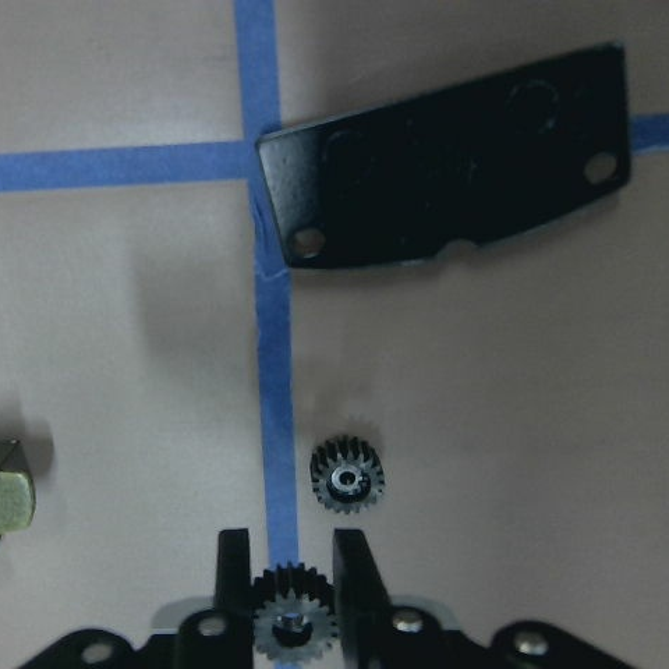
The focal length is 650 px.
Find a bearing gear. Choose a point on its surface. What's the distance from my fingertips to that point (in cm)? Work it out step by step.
Where the fingertips would meet: pixel (290, 568), depth ≈ 16.0 cm
Bearing gear: pixel (346, 470), depth ≈ 19.2 cm
Forward = object depth − fingertip depth = 19.2 − 16.0 = 3.2 cm
Right of the fingertips ≈ 1.9 cm
Down from the fingertips ≈ -1.8 cm
Total distance = √(forward² + right² + down²) = √(3.2² + 1.9² + (-1.8)²) = 4.1 cm
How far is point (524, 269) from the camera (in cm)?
17.8
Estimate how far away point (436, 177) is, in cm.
16.1
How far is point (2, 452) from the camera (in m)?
0.196
